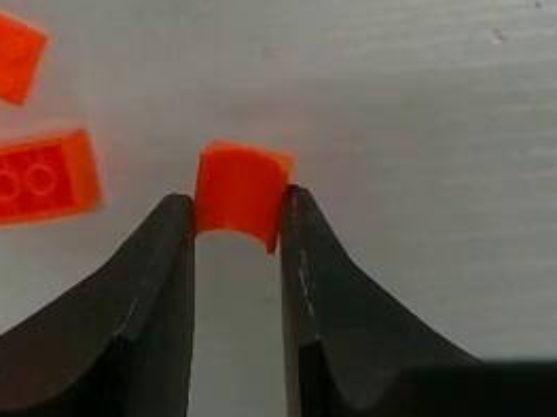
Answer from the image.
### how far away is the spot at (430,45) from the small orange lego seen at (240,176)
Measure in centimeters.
4.6

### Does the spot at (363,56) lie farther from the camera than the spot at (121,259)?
yes

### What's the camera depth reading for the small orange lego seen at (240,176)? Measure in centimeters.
14.6

